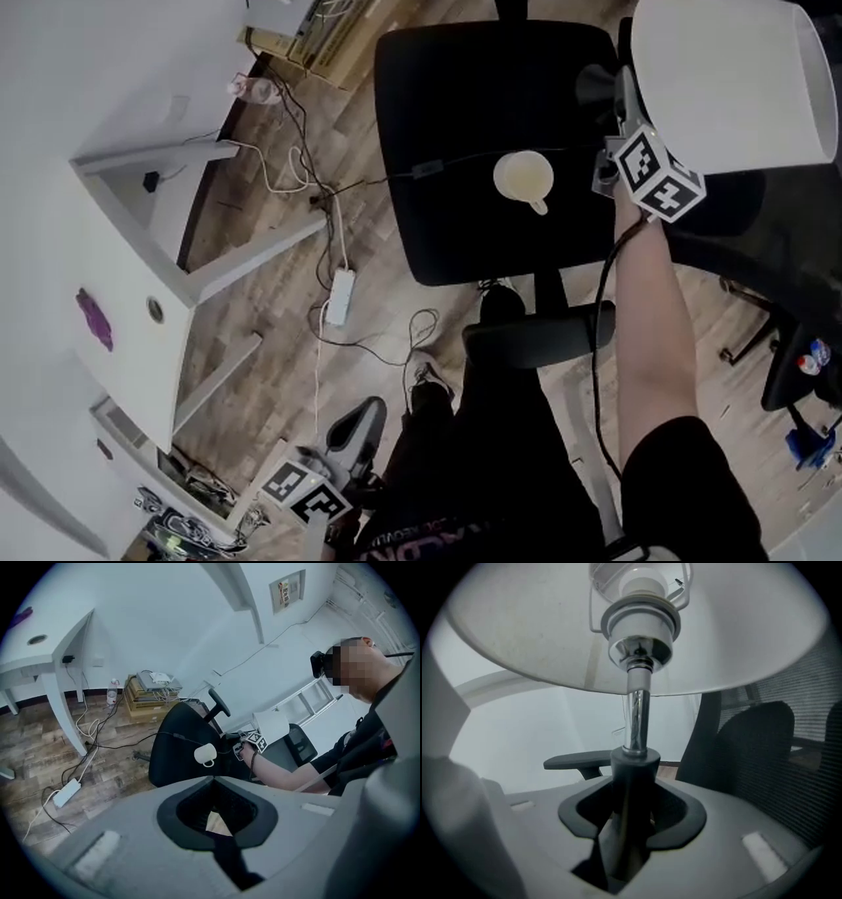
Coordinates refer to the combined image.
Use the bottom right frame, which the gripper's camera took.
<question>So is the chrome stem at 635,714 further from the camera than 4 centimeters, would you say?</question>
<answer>Yes.</answer>
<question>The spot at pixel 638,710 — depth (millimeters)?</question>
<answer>Around 72 millimeters.</answer>
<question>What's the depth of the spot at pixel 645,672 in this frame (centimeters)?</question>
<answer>Estimated at 7.0 centimeters.</answer>
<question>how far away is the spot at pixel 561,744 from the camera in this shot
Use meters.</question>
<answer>About 0.765 meters from the camera.</answer>
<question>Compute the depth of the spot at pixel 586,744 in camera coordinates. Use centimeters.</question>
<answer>Looks like 90.9 centimeters.</answer>
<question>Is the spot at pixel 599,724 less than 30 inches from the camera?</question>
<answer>No.</answer>
